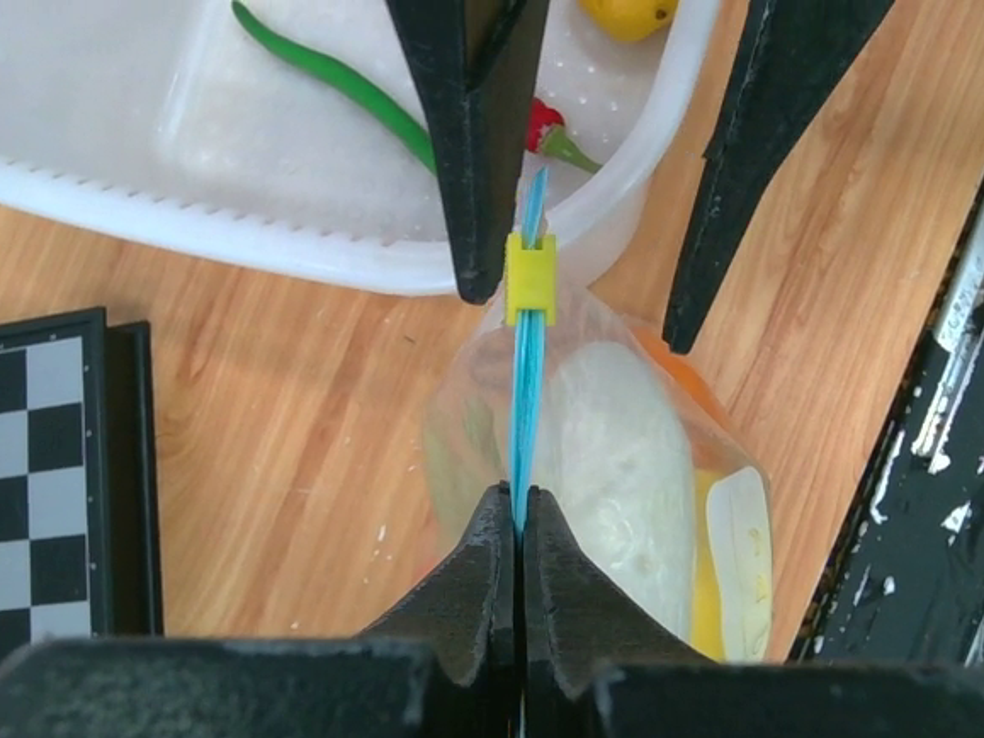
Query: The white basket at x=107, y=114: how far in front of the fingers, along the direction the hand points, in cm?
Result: 29.9 cm from the fingertips.
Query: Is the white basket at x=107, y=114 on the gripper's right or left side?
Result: Left!
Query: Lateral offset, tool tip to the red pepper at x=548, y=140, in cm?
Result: Probably 1.1 cm right.
